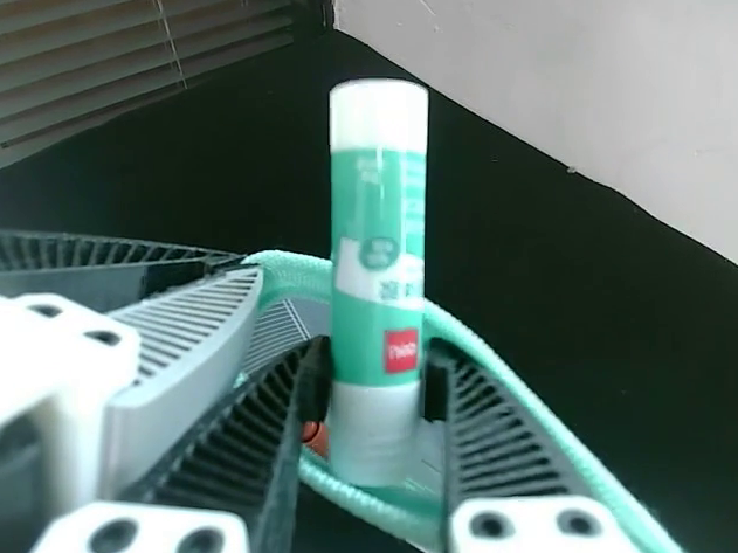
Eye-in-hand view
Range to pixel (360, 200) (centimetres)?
11.0 cm.
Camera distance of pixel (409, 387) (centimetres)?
11.7 cm.
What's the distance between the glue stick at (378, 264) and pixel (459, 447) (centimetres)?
4.0 cm.
